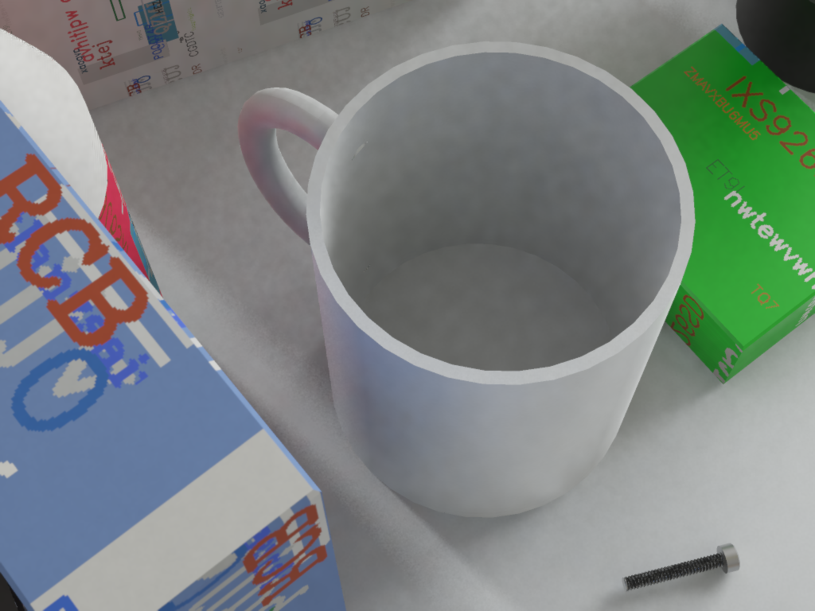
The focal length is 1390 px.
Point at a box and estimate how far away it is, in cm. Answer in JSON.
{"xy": [739, 200], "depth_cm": 39.1}
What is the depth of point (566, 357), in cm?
39.6
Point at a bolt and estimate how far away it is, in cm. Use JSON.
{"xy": [687, 568], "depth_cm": 37.0}
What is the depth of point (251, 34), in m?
0.432
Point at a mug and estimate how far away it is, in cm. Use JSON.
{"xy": [482, 263], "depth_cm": 40.8}
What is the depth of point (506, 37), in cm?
44.5
